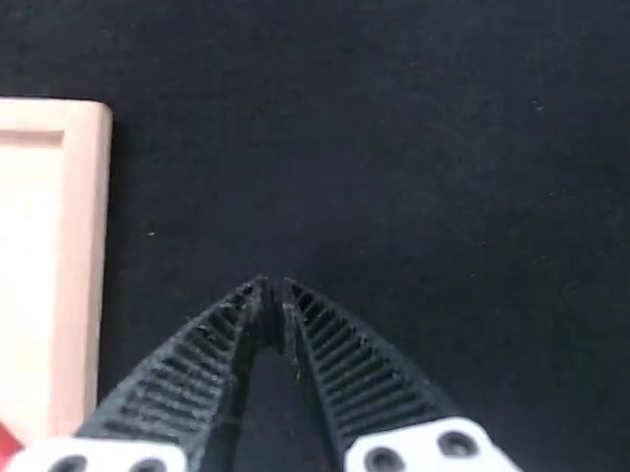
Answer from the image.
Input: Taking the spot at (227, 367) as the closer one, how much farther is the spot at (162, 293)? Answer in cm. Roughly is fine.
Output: 5 cm
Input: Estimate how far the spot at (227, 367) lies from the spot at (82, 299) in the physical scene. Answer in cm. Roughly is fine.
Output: 7 cm
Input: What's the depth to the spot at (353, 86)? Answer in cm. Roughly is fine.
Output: 16 cm
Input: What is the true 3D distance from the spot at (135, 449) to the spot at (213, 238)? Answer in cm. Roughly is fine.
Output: 8 cm
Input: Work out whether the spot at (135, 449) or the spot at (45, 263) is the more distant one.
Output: the spot at (45, 263)
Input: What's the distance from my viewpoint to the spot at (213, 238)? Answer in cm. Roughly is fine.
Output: 15 cm
